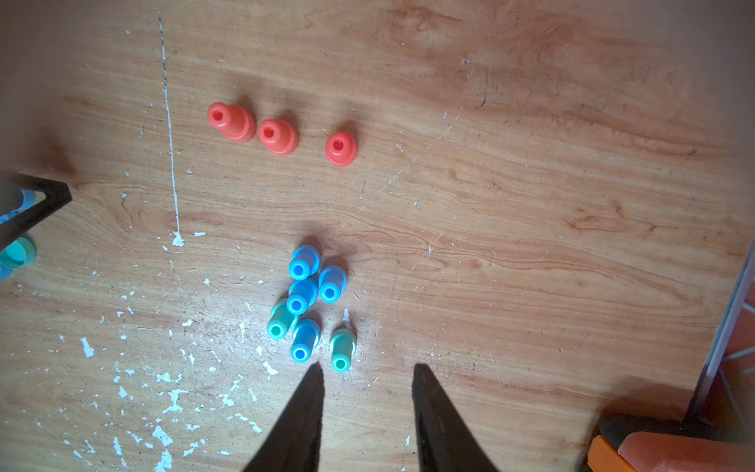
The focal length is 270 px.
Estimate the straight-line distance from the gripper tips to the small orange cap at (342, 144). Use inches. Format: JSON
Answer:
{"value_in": 6}
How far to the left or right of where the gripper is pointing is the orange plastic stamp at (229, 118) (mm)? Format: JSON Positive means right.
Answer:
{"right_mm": -105}
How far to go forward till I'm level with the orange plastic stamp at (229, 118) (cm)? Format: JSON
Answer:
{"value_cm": 14}
